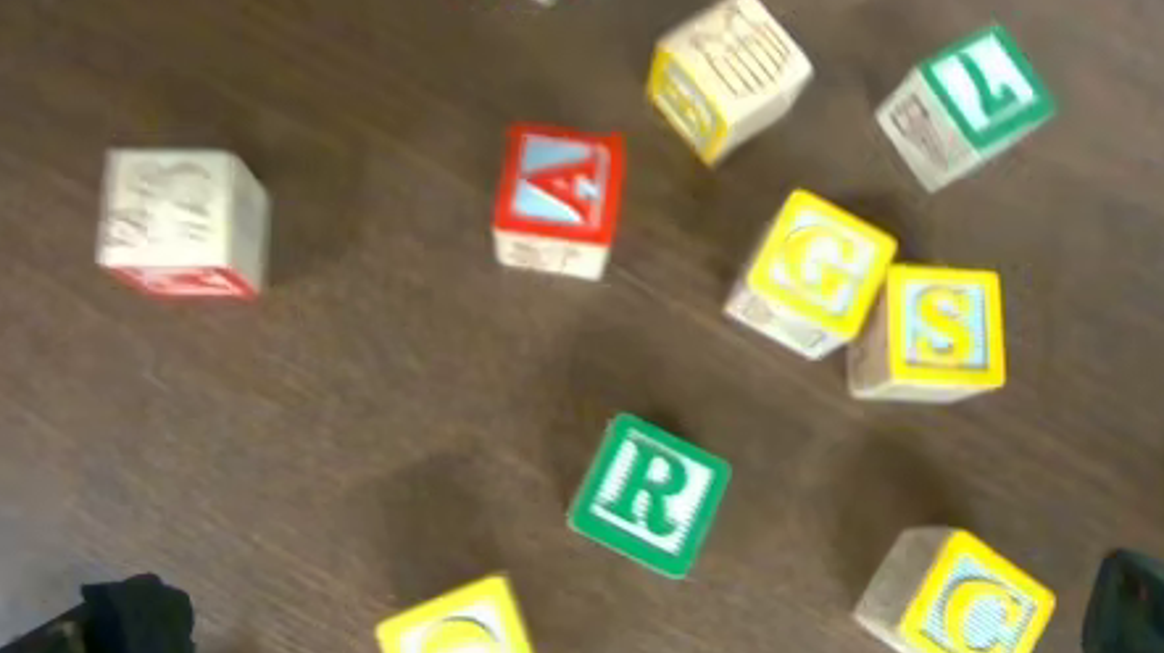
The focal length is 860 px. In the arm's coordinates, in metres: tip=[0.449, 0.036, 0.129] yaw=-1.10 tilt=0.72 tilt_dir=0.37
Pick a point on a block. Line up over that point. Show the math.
Block: pixel (456, 643)
Spot straight below the gripper: (563, 576)
Offset right in the image ≈ -0.025 m
Offset up in the image ≈ -0.013 m
Image right, in the arm's axes = (cos(yaw), sin(yaw)) = (cos(-1.10), sin(-1.10)) = (0.454, -0.891)
Image up, in the arm's axes = (-sin(yaw), cos(yaw)) = (0.891, 0.454)
Move = offset right × image right + offset up × image up = -0.025 × (0.454, -0.891) + (-0.013) × (0.891, 0.454) = (-0.023, 0.016) m
Target = tip + move = (0.449, 0.036) + (-0.023, 0.016) = (0.426, 0.052) m
Length of the move = √((-0.023)² + 0.016²) = 0.028 m
Lined up before the move (within 0.02 m)? 0.028 ≥ 0.02, so no
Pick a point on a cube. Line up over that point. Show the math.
Cube: pixel (730, 67)
Spot straight below the gripper: (563, 576)
Offset right in the image ≈ 0.041 m
Offset up in the image ≈ 0.134 m
Image right, in the arm's axes = (cos(yaw), sin(yaw)) = (cos(-1.10), sin(-1.10)) = (0.454, -0.891)
Image up, in the arm's axes = (-sin(yaw), cos(yaw)) = (0.891, 0.454)
Move = offset right × image right + offset up × image up = 0.041 × (0.454, -0.891) + 0.134 × (0.891, 0.454) = (0.138, 0.024) m
Target = tip + move = (0.449, 0.036) + (0.138, 0.024) = (0.587, 0.060) m
Length of the move = √(0.138² + 0.024²) = 0.140 m
Lined up before the move (within 0.02 m)? 0.140 ≥ 0.02, so no
